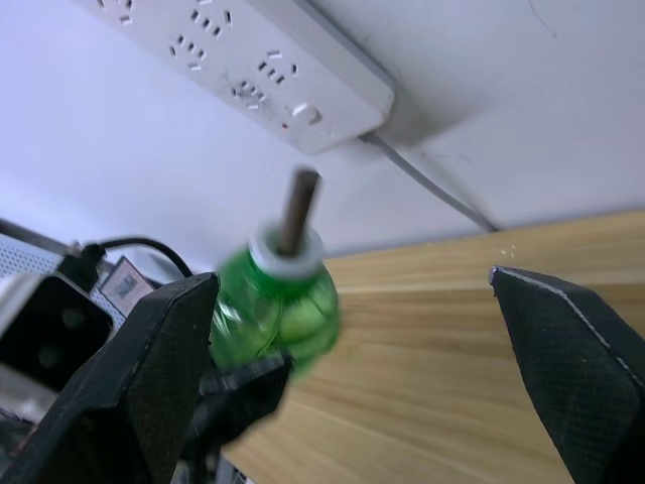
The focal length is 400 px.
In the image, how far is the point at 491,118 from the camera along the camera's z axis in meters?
0.244

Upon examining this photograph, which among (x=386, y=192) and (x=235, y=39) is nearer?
(x=235, y=39)

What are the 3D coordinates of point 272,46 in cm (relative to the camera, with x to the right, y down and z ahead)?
(-2.6, -10.1, 19.8)

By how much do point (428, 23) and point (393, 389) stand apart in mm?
320

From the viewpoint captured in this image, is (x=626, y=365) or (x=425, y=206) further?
(x=425, y=206)

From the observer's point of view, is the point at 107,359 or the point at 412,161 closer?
the point at 107,359

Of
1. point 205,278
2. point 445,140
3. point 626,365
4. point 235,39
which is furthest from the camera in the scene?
point 445,140

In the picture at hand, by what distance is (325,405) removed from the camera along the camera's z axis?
0.451 meters

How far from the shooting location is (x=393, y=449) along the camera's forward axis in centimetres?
35.0

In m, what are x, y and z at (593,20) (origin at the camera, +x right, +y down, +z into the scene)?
(0.120, -0.100, 0.172)

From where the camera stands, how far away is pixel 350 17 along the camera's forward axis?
0.212m

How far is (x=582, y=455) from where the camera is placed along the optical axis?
6.8 centimetres

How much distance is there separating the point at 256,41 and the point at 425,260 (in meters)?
0.300

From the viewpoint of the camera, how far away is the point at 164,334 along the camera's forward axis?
0.069 meters

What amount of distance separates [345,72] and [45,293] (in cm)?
17.1

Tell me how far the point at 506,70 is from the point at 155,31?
0.637 ft

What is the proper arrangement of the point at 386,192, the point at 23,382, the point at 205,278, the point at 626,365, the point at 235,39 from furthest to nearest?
1. the point at 386,192
2. the point at 235,39
3. the point at 23,382
4. the point at 205,278
5. the point at 626,365

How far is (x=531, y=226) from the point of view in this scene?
34.5 cm

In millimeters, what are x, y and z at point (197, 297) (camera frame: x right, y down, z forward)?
(-28, 12, 86)

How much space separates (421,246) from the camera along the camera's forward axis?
443 millimetres

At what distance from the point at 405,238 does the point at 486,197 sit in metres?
0.136

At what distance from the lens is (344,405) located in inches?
16.88

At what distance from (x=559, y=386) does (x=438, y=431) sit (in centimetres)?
29.2
